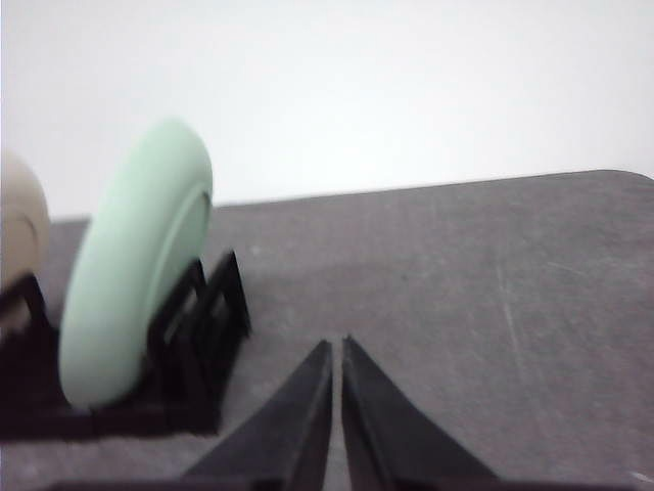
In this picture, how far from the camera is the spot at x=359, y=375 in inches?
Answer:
around 4.0 inches
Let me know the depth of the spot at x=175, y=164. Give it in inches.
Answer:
around 10.7 inches
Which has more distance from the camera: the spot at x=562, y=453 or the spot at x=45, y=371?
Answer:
the spot at x=45, y=371
